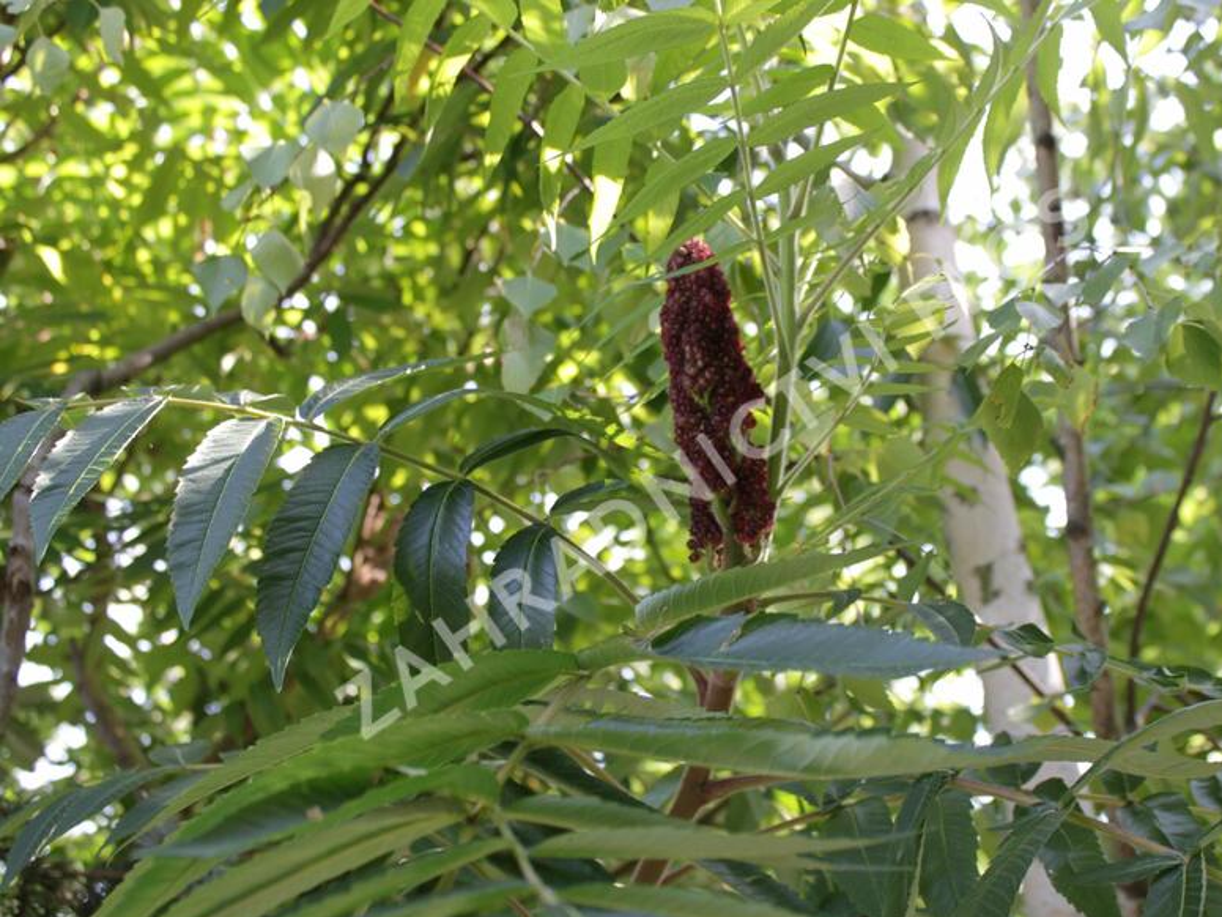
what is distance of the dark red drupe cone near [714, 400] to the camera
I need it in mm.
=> 1182
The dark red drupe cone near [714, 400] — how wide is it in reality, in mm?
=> 47
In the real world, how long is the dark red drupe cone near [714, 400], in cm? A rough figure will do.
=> 16
